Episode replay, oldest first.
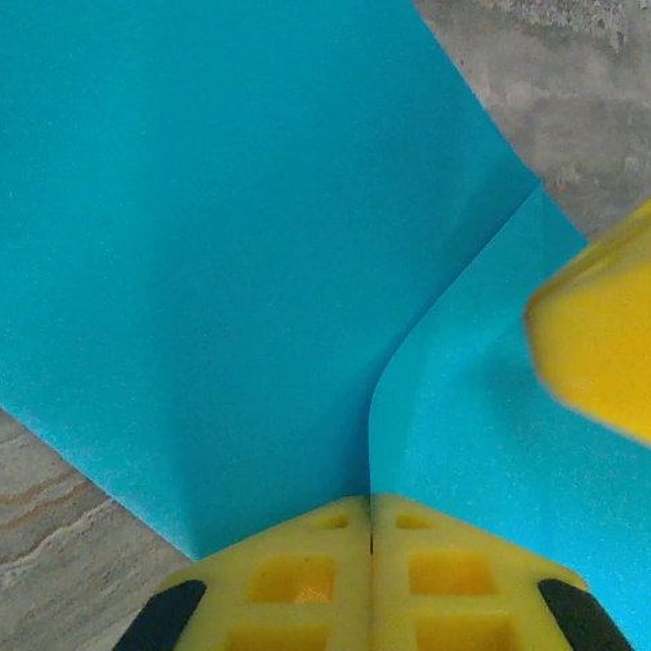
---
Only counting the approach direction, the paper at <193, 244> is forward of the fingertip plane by 0.5 inches.
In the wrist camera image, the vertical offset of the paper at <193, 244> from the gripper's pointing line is 1.9 inches up.
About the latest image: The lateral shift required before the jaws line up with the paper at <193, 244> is 1.1 inches to the left.
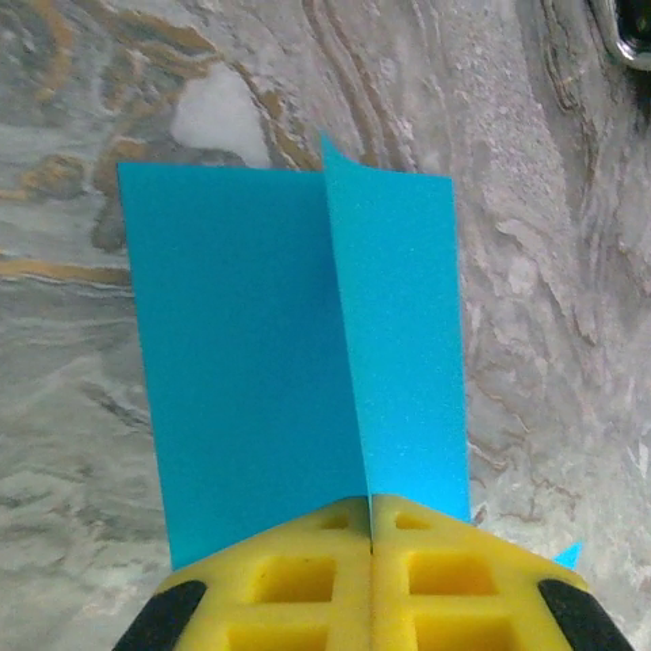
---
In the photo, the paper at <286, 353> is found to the left of the gripper.
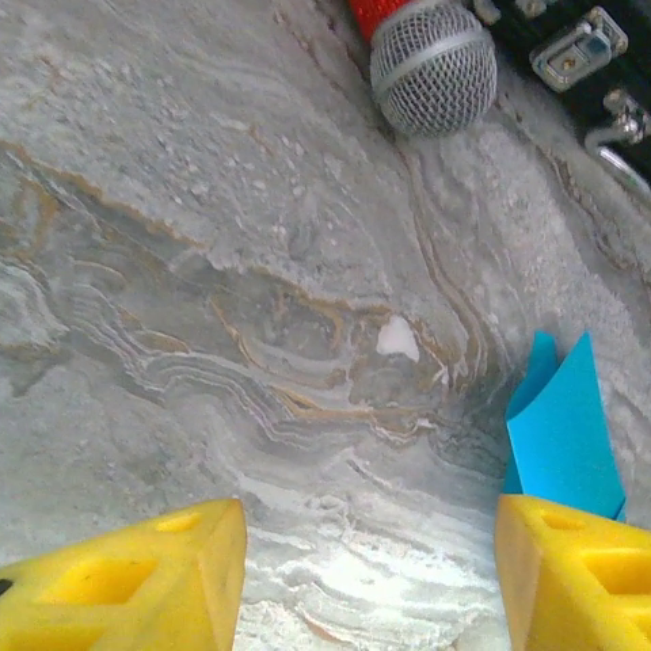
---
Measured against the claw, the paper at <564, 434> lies right.
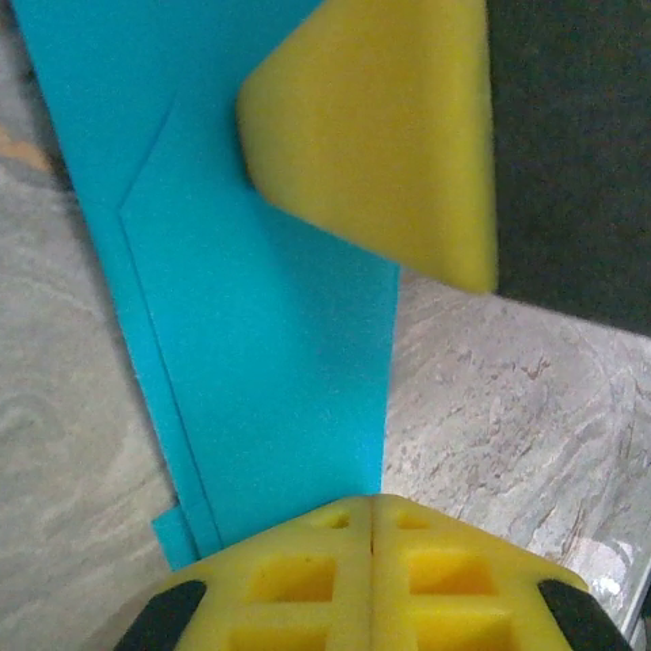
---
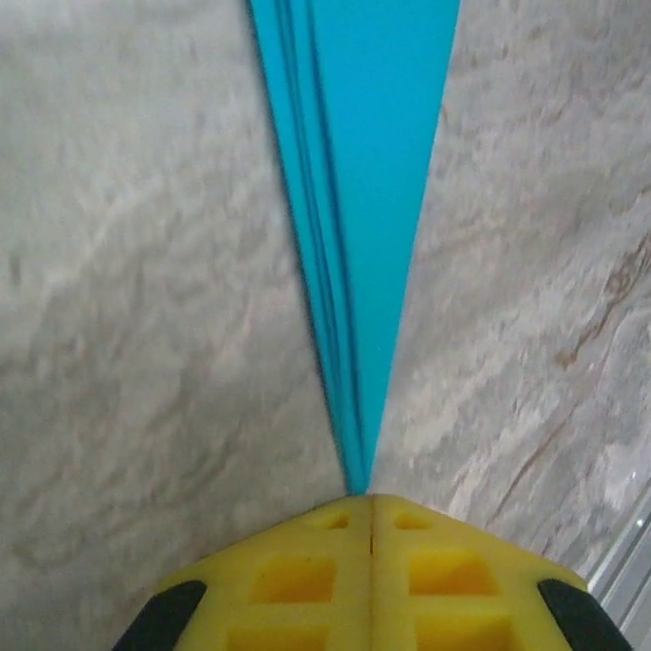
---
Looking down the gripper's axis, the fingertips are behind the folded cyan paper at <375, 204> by 0.5 inches.
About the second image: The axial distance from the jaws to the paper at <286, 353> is 1.0 inches.
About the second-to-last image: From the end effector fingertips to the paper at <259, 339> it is 1.6 inches.
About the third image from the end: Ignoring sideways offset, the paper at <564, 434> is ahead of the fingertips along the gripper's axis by 5.1 inches.
